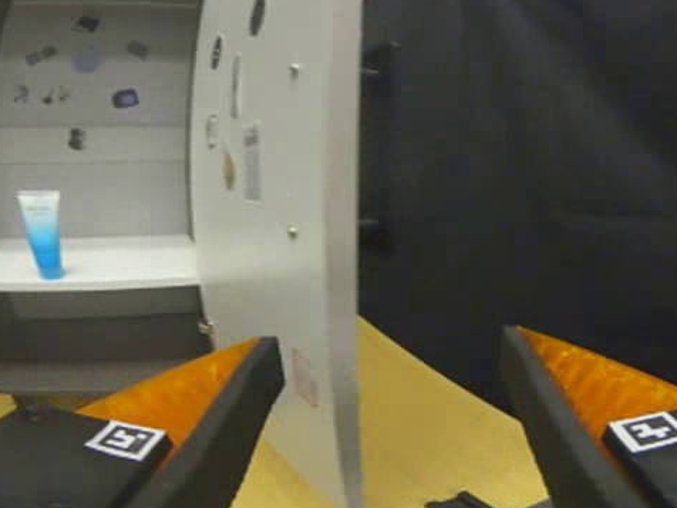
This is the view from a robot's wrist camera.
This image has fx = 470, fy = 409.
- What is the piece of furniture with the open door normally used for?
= It is normally used for storing things.
- Can you tell how far the spot at pixel [531, 76] is from the camera? In centimeters, please. Number only.
= 96.2
- How far is the spot at [408, 450] from where the picture was taken? In centimeters, please. Number only.
= 62.6
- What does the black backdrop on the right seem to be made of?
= Dark fabric
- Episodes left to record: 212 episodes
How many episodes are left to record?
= There are 212 episodes left to record.
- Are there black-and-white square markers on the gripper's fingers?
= Yes, there is a black-and-white square marker on each finger.
